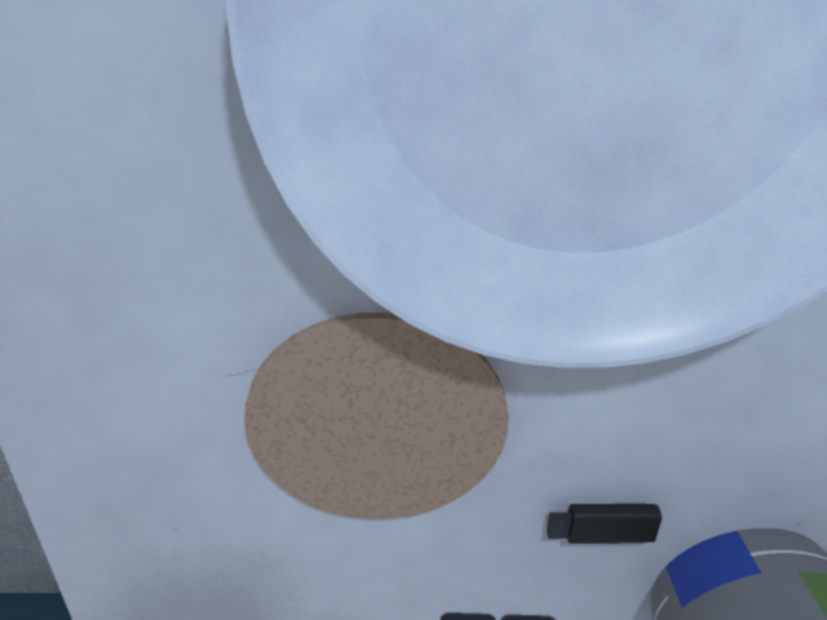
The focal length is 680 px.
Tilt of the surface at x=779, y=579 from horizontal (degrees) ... 78
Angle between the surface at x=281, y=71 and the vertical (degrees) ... 52
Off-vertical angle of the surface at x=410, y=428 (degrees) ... 90
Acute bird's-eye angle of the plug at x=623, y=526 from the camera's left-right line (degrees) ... 1
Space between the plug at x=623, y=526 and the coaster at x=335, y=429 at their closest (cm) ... 4
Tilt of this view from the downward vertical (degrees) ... 32
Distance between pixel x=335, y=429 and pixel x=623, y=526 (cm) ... 13
